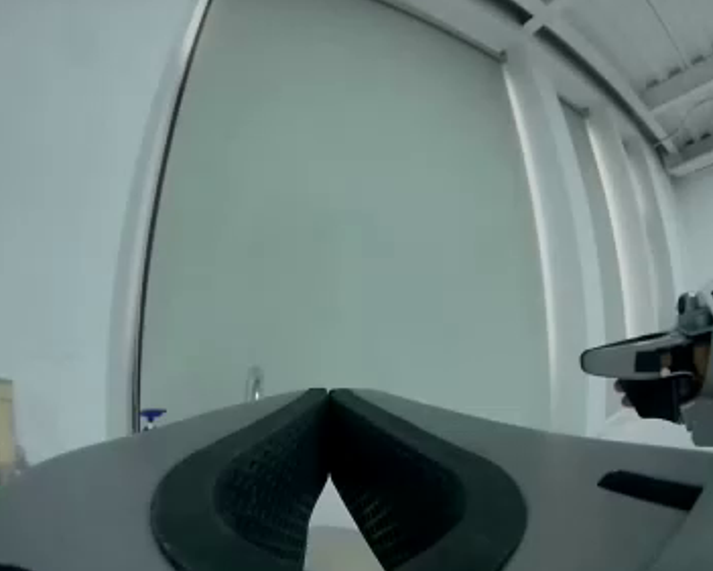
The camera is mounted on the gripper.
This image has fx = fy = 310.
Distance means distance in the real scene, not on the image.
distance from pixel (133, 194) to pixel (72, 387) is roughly 15.4 in
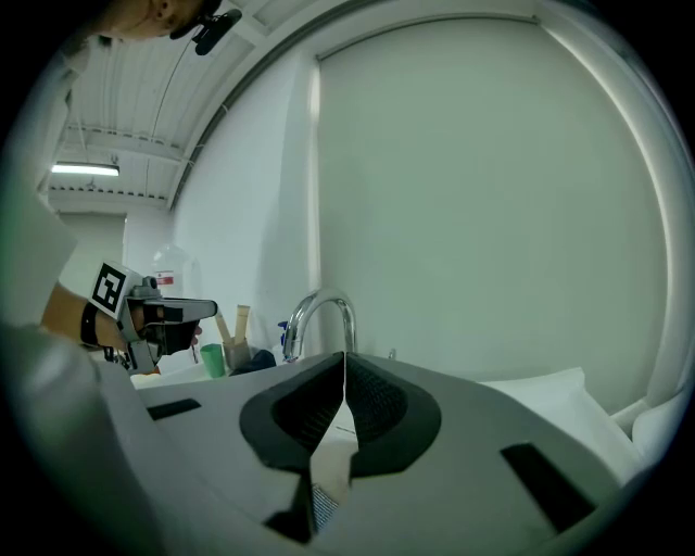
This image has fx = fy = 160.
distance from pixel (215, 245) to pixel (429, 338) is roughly 40.7 in
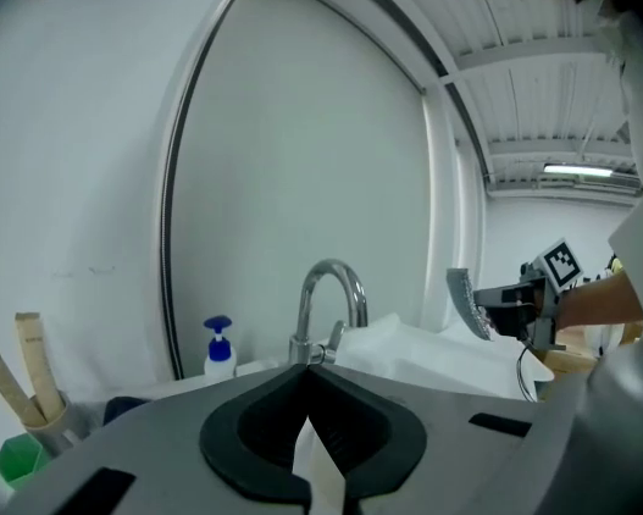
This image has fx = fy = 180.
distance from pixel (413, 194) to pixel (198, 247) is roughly 45.2 in
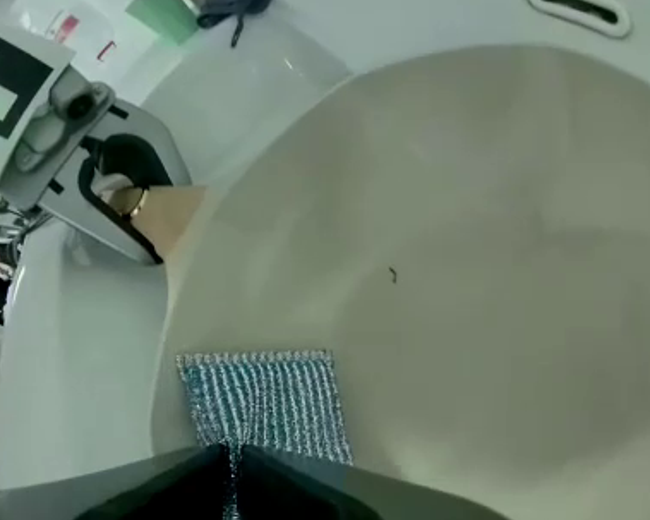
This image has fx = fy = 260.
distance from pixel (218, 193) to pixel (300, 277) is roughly 2.9 in
